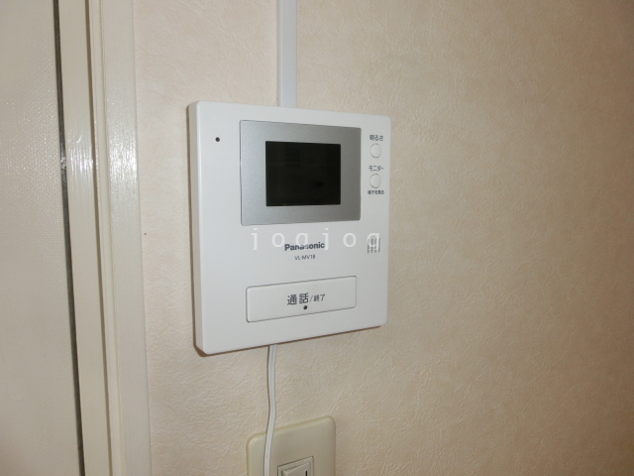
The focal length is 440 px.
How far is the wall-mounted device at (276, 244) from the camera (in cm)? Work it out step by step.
Opposite edges: (288, 108), (288, 342)
Physical span ≈ 15.7 cm
Apparent span = 342 - 108 = 234 px
Depth = focal length * physical span / apparent span = 440 * 15.7 / 234 = 29.5 cm
